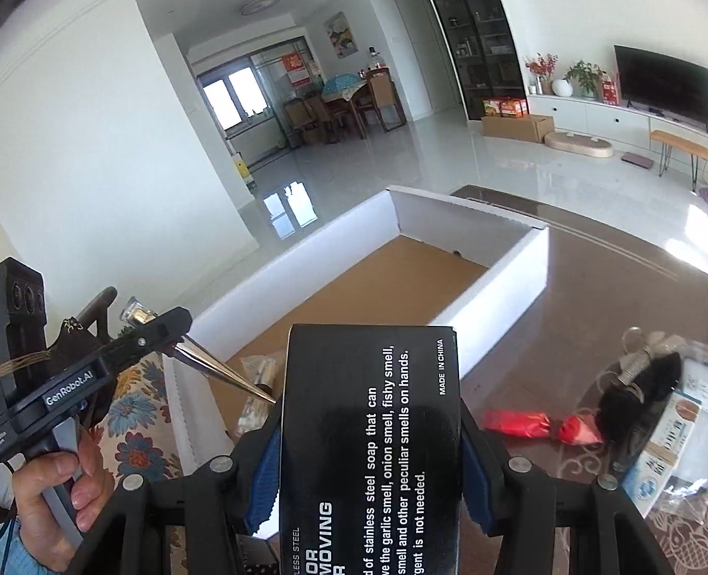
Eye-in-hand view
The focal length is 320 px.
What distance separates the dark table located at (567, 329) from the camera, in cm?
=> 32.7 centimetres.
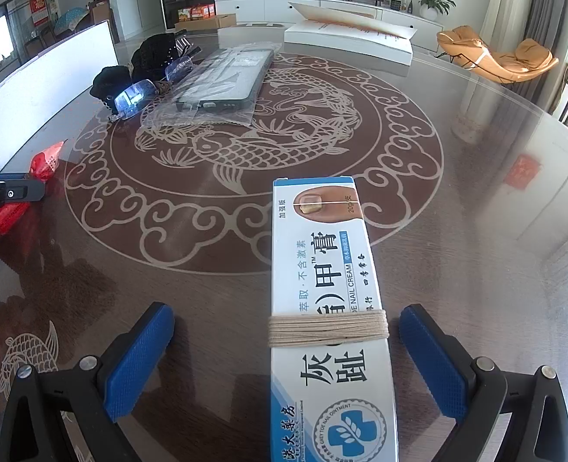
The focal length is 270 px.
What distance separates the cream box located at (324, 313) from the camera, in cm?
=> 9.1 centimetres.
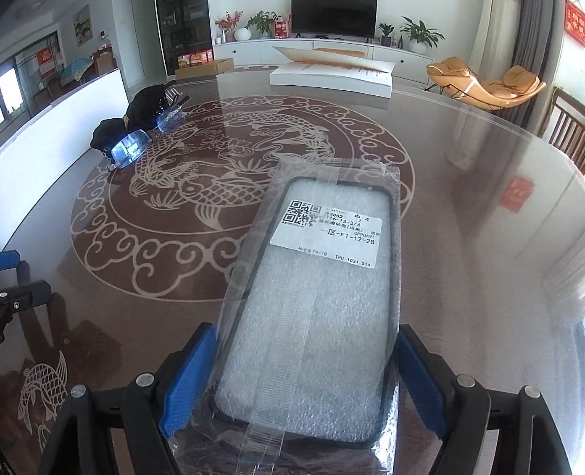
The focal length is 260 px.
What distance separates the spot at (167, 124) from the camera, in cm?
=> 27.9 centimetres.
